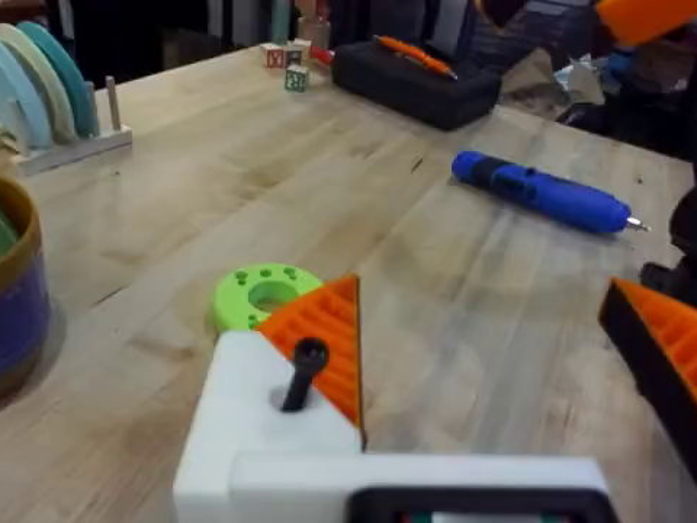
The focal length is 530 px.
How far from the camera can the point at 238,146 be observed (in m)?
0.641

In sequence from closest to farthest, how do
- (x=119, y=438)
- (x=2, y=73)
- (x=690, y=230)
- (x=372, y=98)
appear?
(x=119, y=438) < (x=690, y=230) < (x=2, y=73) < (x=372, y=98)

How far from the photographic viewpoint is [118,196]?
512mm

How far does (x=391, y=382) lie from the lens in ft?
1.216

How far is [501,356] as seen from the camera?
0.409m

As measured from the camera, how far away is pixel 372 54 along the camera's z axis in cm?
83.4

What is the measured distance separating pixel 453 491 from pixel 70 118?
0.535 metres

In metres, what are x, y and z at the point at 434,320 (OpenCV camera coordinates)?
(0.071, 0.048, 0.433)

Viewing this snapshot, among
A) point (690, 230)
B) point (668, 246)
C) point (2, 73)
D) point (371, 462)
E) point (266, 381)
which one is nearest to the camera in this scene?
point (371, 462)

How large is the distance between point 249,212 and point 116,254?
0.430 feet

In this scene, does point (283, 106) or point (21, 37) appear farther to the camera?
point (283, 106)

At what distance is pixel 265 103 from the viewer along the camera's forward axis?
763 millimetres

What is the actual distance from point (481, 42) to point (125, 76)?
184.4 centimetres

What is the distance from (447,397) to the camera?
1.207ft

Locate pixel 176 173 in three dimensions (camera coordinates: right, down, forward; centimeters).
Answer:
(-18.1, -9.3, 56.4)

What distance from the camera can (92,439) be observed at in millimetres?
305

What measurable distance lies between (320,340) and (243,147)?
544 millimetres

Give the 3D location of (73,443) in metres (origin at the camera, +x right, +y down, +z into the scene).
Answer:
(-0.155, 0.103, 0.301)

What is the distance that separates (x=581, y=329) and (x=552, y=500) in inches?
14.76

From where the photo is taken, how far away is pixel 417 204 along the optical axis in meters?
0.588

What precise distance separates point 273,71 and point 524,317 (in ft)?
2.061

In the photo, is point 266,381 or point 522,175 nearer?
point 266,381

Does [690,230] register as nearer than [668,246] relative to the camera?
Yes
